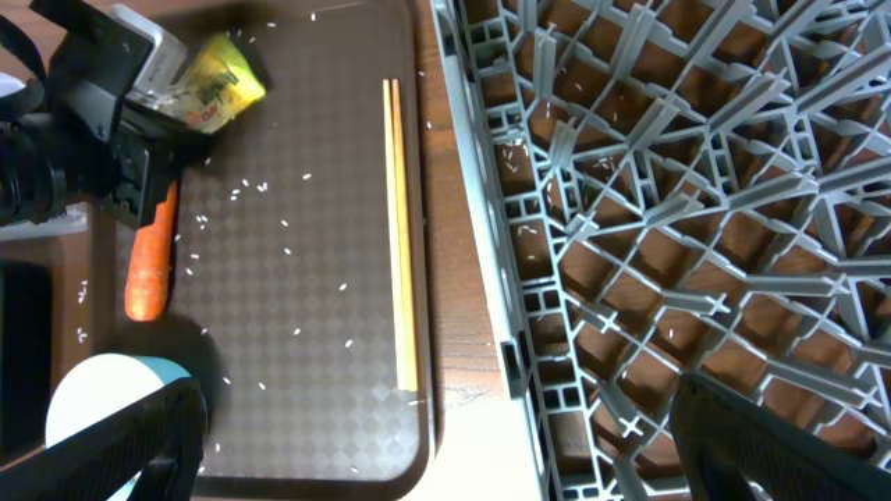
(1) would 30cm of forward travel leave the gripper short of the light-blue cup near [109, 382]
Write 1 for yes and 0 for no.
Solution: 0
(2) In this wrist-cam shot, is the light-blue cup near [109, 382] right of the fingers? Write 1 for yes and 0 for no.
Solution: 0
